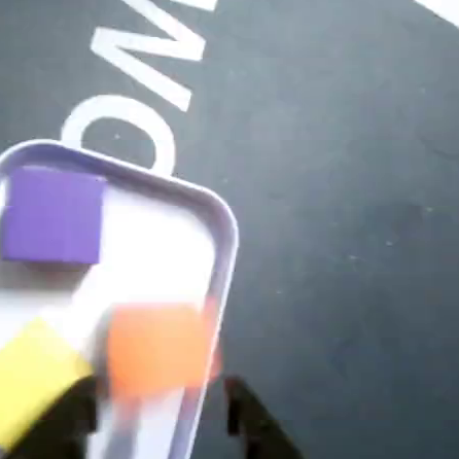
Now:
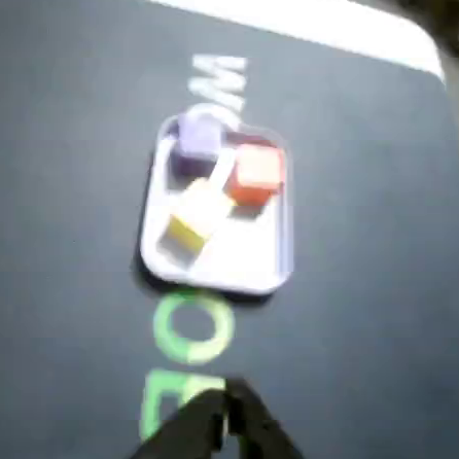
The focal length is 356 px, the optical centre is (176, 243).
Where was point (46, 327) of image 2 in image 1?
out of view
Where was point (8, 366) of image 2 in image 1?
out of view
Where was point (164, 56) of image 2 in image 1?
out of view
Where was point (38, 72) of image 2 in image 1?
out of view
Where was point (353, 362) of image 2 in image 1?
out of view
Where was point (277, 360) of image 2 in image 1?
out of view
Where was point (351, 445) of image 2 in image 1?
out of view
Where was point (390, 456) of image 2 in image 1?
out of view
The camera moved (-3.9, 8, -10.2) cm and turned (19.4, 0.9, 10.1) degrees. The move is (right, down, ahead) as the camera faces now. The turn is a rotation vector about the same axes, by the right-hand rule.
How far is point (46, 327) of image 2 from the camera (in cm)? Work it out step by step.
Match in image 1: out of view, so can't triangulate
Depth by eye ≈ 15.3 cm
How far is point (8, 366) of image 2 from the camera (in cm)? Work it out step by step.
Match in image 1: out of view, so can't triangulate
Depth by eye ≈ 14.5 cm
